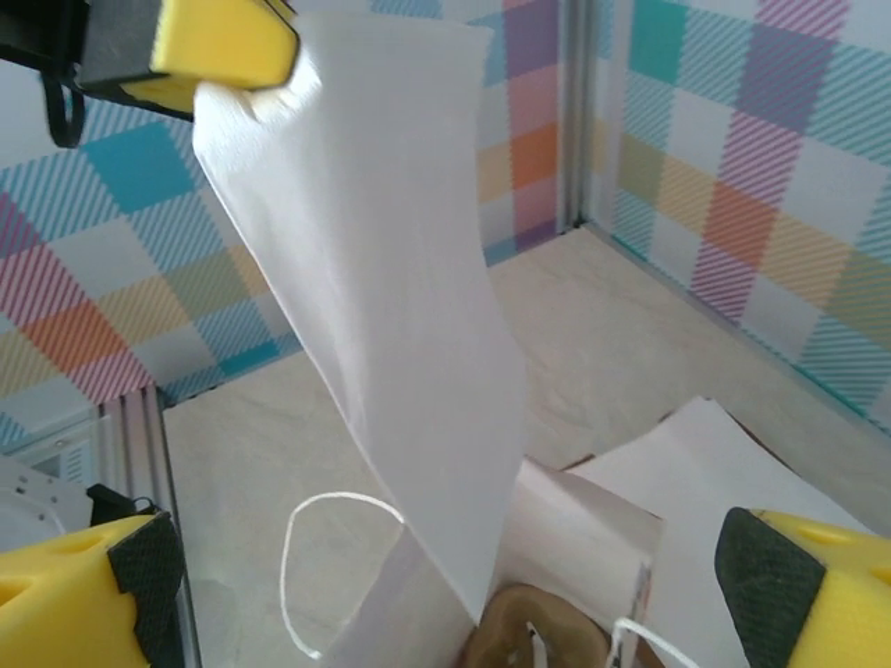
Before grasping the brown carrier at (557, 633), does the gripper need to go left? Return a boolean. False
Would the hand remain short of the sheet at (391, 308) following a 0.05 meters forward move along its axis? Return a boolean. True
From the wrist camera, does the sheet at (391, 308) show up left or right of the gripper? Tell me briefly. The sheet at (391, 308)? left.
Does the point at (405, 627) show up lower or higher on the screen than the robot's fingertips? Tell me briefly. In the photo, the point at (405, 627) appears lower than the robot's fingertips.
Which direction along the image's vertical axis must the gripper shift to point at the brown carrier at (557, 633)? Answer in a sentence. That's a move down.
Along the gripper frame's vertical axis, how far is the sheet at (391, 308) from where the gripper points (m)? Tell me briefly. Just 0.001 meters up.
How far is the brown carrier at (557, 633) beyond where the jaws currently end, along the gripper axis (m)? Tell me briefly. Estimated 0.236 meters.
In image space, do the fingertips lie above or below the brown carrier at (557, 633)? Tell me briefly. In the 2D image, the fingertips are above the brown carrier at (557, 633).
